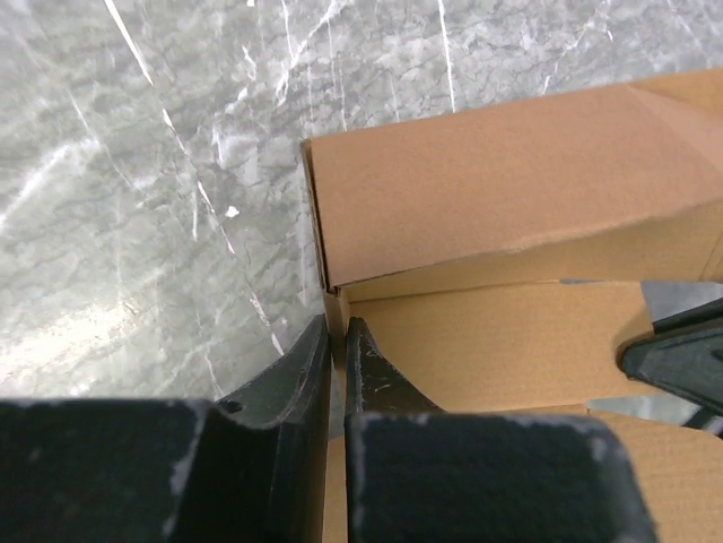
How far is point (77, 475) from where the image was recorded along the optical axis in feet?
0.100

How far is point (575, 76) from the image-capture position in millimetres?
325

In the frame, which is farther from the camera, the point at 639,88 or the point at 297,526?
the point at 639,88

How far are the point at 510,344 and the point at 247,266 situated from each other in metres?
0.133

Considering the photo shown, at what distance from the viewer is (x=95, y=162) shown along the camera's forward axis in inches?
8.11

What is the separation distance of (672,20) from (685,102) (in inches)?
12.65

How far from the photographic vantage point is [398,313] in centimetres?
21.6

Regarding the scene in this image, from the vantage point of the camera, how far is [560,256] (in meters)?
0.203

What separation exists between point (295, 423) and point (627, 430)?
6.77 inches

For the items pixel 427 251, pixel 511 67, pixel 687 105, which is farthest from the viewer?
pixel 511 67

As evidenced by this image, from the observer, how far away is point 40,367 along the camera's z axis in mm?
187

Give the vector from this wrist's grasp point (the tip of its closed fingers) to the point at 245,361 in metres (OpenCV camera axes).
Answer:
(-0.050, 0.025, 0.067)

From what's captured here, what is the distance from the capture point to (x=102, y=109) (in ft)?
0.690

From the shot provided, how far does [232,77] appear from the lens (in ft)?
0.770

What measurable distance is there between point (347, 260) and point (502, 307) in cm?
12.6

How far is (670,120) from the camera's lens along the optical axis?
0.142 metres

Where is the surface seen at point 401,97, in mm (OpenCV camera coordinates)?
(25, -108, 269)

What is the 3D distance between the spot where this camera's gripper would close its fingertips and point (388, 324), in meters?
0.067

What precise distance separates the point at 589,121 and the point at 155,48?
0.207 meters

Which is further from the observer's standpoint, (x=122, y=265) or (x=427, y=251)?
(x=122, y=265)

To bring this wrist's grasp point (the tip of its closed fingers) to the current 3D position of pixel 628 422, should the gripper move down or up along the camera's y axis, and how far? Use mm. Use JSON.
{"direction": "down", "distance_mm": 44}

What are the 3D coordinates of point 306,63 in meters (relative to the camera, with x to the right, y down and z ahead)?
(-0.030, -0.120, 0.251)

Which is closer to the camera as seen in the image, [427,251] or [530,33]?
[427,251]

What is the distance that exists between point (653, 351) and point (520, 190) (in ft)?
0.391

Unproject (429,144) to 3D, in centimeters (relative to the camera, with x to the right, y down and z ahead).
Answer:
(2.2, -4.0, 13.6)

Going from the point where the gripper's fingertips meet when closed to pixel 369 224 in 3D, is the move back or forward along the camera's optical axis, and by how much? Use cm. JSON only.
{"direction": "back", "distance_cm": 2.9}

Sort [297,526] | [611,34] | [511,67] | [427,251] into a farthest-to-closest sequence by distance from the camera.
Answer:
1. [611,34]
2. [511,67]
3. [427,251]
4. [297,526]
